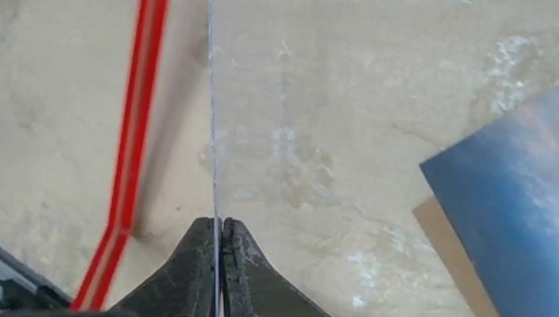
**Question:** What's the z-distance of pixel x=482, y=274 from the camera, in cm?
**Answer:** 32.1 cm.

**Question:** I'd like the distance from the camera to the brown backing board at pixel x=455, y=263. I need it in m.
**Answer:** 0.331 m.

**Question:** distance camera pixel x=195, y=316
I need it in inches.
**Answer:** 3.3 in.

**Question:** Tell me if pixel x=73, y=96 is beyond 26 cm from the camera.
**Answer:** Yep.

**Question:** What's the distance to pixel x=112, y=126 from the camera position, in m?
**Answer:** 0.533 m.

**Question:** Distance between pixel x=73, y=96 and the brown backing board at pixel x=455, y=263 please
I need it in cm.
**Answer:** 40.5 cm.

